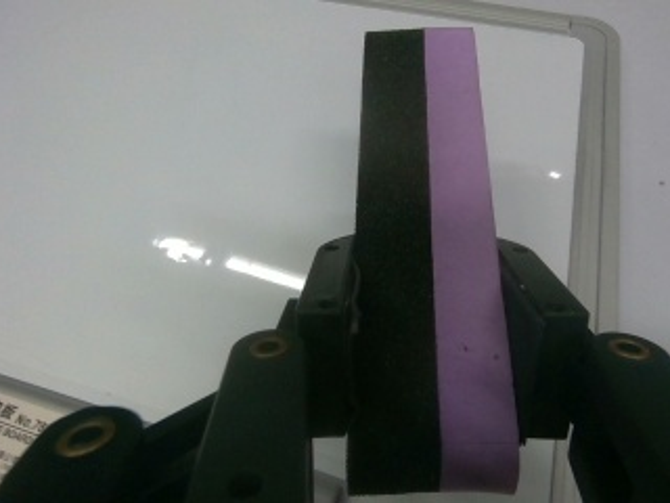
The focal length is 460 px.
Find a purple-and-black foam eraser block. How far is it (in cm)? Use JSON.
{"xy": [434, 428], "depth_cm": 7.7}
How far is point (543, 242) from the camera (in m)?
0.179
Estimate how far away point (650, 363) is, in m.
0.065
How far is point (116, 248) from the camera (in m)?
0.181
